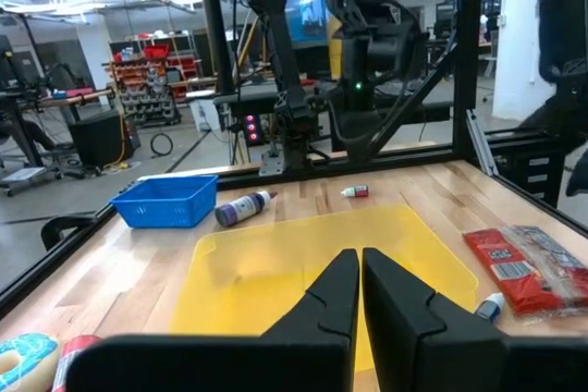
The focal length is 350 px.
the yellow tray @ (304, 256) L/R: left
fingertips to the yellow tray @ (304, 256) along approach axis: 32 cm
